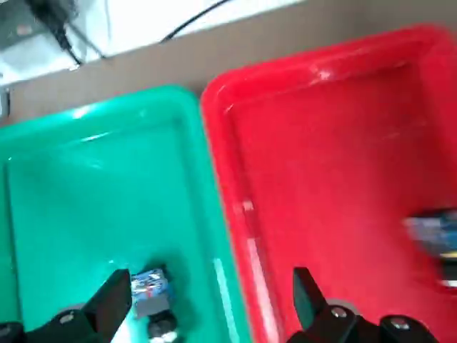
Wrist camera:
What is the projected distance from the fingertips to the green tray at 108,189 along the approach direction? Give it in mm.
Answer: 149 millimeters
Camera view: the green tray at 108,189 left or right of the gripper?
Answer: left
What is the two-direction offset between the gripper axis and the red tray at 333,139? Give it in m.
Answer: right: 0.119 meters, up: 0.073 meters
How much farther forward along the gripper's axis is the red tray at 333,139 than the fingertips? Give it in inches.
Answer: 5.8 inches
